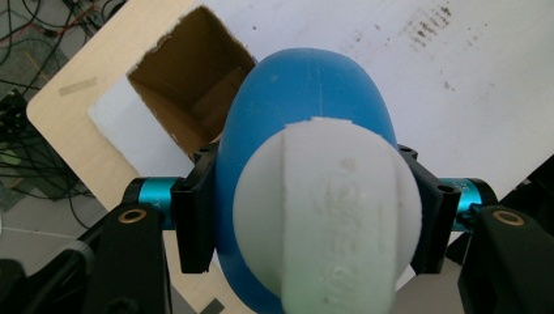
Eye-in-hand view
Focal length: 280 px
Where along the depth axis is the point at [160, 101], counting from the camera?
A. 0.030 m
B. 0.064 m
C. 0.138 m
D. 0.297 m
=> D. 0.297 m
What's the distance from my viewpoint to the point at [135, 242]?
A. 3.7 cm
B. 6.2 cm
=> B. 6.2 cm
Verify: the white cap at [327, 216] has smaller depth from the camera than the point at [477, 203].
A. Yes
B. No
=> A. Yes
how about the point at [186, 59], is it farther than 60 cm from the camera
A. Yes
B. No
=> B. No
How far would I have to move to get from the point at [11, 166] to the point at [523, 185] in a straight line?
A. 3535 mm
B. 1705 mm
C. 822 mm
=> B. 1705 mm
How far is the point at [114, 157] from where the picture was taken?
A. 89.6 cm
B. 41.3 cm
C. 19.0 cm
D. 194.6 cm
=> B. 41.3 cm
